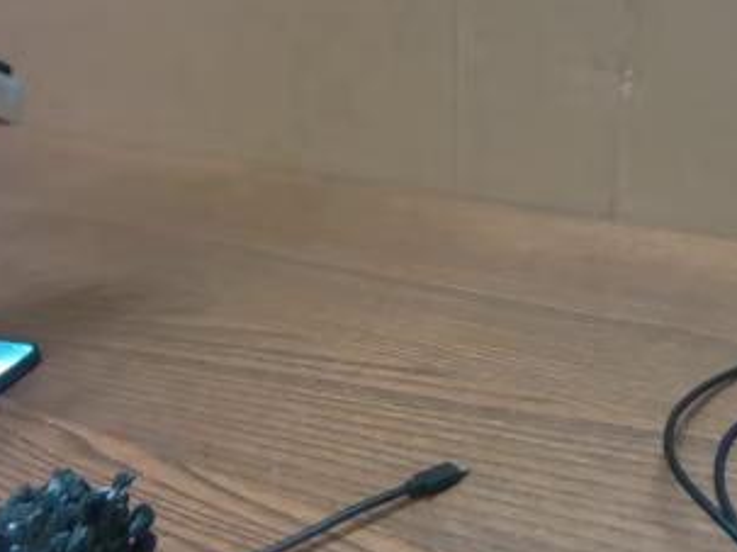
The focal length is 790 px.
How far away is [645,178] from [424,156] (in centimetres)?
20.3

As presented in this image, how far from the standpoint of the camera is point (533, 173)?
0.661m

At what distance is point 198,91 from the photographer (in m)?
0.829

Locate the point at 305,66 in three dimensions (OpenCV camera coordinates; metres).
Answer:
(-0.056, -0.195, 0.746)

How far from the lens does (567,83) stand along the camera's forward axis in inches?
24.13

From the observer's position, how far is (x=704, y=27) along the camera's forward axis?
1.766ft

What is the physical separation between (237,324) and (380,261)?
0.395 feet

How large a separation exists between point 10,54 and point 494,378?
2.490ft

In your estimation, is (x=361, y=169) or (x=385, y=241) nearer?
(x=385, y=241)

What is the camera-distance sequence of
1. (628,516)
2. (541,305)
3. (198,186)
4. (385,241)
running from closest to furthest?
1. (628,516)
2. (541,305)
3. (385,241)
4. (198,186)

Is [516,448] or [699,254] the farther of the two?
[699,254]

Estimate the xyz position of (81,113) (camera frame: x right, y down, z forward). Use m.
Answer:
(-0.313, -0.183, 0.935)

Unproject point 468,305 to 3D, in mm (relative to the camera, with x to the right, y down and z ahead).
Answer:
(68, 19, 528)

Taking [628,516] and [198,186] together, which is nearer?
[628,516]

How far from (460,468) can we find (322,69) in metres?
0.459

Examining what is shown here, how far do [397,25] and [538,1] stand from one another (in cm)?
13.2

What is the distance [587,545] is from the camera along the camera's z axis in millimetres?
332

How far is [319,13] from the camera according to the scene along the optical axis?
0.714 metres

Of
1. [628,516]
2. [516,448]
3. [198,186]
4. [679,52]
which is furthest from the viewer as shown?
[198,186]

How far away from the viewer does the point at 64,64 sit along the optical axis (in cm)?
91.9

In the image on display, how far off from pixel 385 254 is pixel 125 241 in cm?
21.1

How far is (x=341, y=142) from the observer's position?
75.8 centimetres

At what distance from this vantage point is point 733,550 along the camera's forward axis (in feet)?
1.045
